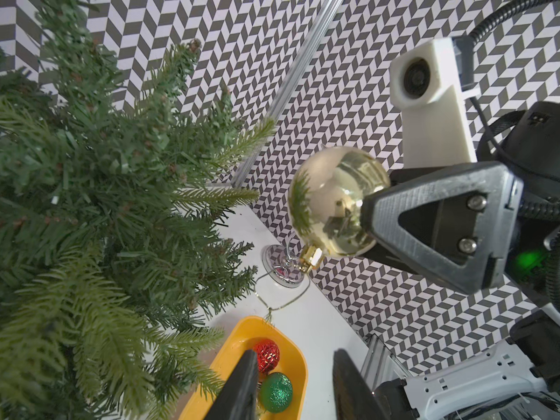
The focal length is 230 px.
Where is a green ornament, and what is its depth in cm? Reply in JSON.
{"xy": [277, 392], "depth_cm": 40.5}
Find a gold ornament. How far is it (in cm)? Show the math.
Location: (331, 196)
Edges: (329, 148), (351, 255)
Apparent span = √((351 − 329)² + (255 − 148)²) = 109 px
True span ≈ 5.6 cm
Distance from the camera = focal length × true span ÷ apparent span = 230 × 5.6 ÷ 109 = 11.8 cm
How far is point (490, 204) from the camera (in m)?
0.123
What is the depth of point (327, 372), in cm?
55.6
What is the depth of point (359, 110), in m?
0.669
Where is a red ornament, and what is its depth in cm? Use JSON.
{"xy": [266, 355], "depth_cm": 45.2}
